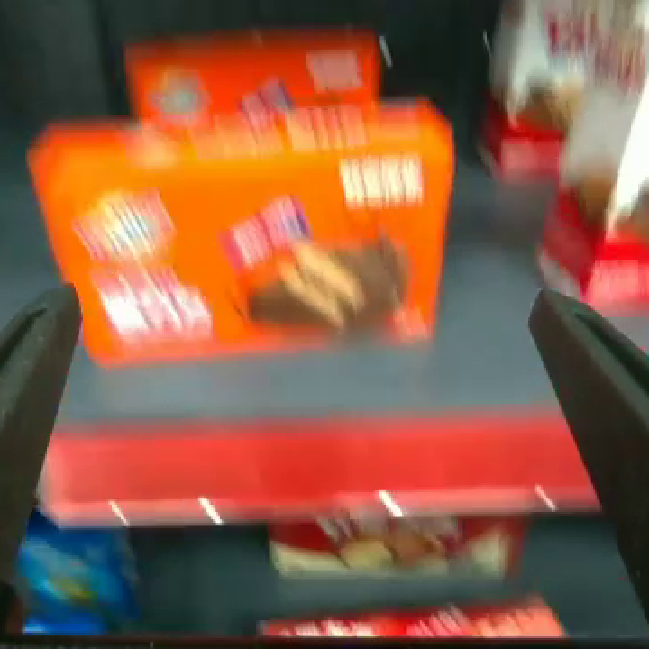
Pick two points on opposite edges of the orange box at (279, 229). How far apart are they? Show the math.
Physical size ≈ 17.6 cm
Opposite edges: (53, 246), (443, 217)
Size in the image = √((443 − 53)² + (246 − 217)²) = 391 px
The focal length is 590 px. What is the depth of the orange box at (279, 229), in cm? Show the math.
Depth = focal length × physical size ÷ size in the image = 590 × 17.6 ÷ 391 = 26.6 cm
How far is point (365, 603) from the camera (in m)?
0.615
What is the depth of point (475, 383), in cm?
27.1
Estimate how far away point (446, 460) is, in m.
0.265
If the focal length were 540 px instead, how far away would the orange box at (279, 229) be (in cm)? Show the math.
Depth = focal length × physical size ÷ size in the image = 540 × 17.6 ÷ 391 = 24.3 cm
